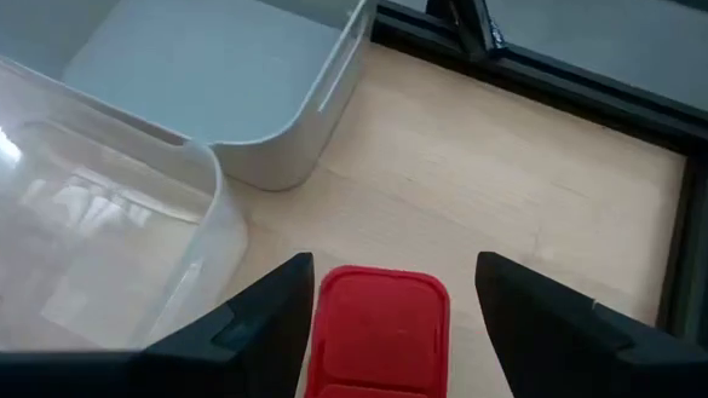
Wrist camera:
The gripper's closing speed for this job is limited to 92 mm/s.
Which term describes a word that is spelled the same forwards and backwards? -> Such a word is called a palindrome.
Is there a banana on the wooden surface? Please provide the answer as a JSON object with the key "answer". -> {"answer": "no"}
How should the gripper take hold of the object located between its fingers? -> The fingers should close evenly on its opposite sides with moderate force, so that it is held securely without being crushed.
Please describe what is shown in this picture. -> The picture shows two black gripper fingers on either side of a red object with rounded corners, above a pale wooden surface that also holds a translucent container, a grey bin and part of a black frame.
Between the black frame rail seen at (577,101) and pixel (108,184), what's the distance? Reply in plain English. -> Pixel (108,184) lies at a distance from the black frame rail seen at (577,101) of about 29.1cm.
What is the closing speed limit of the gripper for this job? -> The gripper's closing speed is limited to 92 mm/s.
Work out how far the black frame rail seen at (577,101) is from the camera's viewpoint. Reply in plain English. -> The depth of the black frame rail seen at (577,101) is 24.1cm.
